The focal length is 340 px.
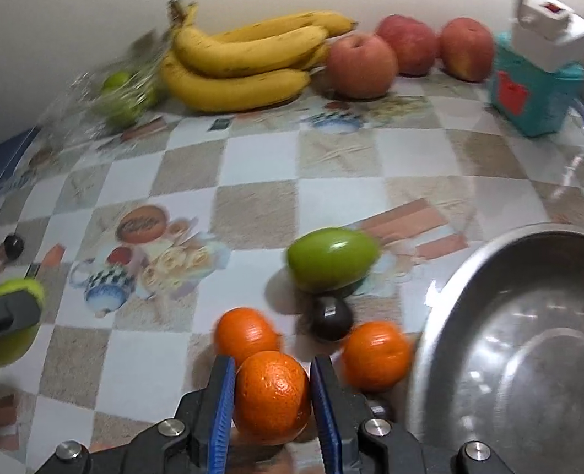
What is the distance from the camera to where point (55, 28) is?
14.15 inches

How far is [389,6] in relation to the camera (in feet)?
1.137

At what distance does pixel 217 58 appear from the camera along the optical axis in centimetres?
30.5

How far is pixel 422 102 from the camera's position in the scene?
31.0cm

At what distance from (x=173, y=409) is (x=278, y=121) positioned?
26.1 centimetres

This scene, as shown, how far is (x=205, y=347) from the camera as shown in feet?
0.650

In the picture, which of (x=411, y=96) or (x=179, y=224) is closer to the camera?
(x=179, y=224)

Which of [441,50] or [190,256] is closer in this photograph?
[190,256]

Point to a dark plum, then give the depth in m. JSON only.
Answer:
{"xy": [328, 320], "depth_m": 0.176}

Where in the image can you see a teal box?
[534,86]

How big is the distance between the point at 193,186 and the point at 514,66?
321 millimetres

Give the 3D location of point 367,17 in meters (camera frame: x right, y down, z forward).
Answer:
(0.099, -0.283, 0.360)

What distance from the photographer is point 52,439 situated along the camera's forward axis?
166 millimetres

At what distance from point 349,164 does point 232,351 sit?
17.5 cm

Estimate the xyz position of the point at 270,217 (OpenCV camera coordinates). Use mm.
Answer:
(-16, -14, 248)

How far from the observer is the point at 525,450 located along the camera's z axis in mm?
130

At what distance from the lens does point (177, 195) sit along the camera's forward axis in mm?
278

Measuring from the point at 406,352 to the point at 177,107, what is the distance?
14.48 inches

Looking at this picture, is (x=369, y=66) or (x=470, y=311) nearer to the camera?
(x=470, y=311)

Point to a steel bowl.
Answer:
[556, 368]

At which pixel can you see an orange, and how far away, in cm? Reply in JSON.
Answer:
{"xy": [270, 397], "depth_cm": 10.4}
